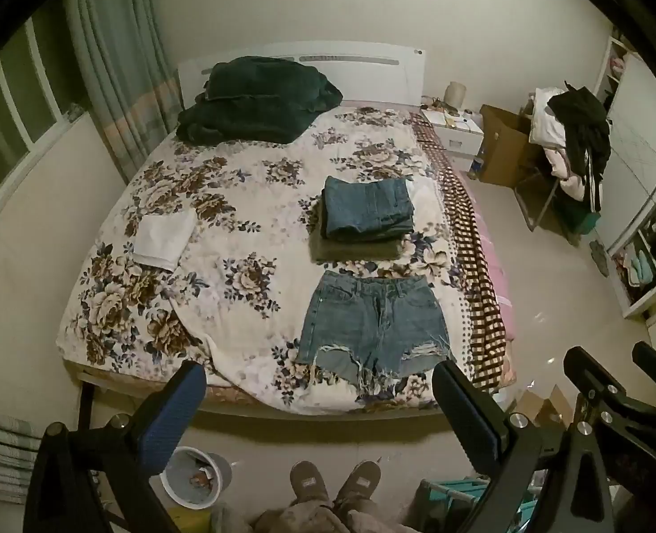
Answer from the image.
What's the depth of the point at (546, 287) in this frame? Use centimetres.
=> roughly 133.3 centimetres
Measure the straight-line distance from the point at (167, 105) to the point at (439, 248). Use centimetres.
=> roughly 195.0 centimetres
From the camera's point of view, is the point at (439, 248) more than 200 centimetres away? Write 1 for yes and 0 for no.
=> 0
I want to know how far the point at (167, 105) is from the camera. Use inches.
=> roughly 56.5 inches
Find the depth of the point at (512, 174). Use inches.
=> roughly 69.2 inches
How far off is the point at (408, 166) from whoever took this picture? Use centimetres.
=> roughly 115.1 centimetres
